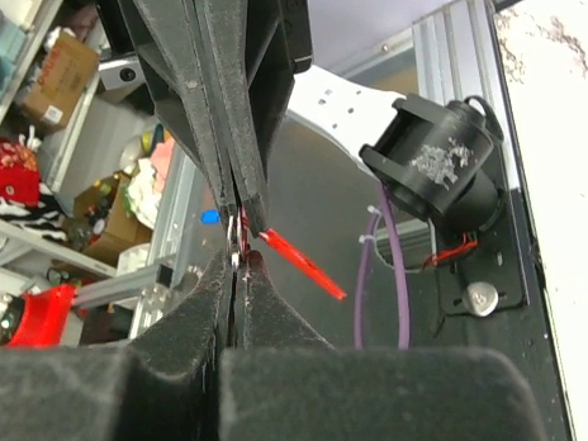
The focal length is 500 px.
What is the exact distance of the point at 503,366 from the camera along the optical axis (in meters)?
0.035

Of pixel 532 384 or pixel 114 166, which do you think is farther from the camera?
pixel 114 166

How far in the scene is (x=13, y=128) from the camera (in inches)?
74.98

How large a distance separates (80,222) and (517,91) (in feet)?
6.138

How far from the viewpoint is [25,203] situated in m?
1.750

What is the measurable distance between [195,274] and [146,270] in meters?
0.104

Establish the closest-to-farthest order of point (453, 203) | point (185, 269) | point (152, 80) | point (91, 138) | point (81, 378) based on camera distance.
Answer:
1. point (81, 378)
2. point (152, 80)
3. point (453, 203)
4. point (185, 269)
5. point (91, 138)

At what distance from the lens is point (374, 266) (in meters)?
0.527

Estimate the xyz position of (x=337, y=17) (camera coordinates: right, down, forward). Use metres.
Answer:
(0.057, -0.268, 0.646)

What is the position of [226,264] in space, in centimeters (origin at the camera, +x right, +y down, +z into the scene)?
(-1.8, 1.1, 12.9)

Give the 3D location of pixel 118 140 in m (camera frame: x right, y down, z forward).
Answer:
(-0.936, -0.428, 2.576)

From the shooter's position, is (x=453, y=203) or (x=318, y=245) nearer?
(x=453, y=203)

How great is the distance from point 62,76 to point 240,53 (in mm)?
2233

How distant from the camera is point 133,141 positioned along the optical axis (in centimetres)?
256.8

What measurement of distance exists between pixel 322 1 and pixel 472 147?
1.150 feet

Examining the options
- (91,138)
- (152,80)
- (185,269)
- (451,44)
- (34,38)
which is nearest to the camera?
(152,80)

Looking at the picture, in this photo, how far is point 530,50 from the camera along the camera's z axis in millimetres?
515

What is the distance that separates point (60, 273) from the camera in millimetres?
2052

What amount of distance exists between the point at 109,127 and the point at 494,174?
2424mm

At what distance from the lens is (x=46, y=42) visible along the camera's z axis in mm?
2065

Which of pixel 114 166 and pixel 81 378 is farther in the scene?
pixel 114 166

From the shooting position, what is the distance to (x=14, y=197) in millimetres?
1717

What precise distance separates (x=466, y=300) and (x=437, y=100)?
0.785 ft
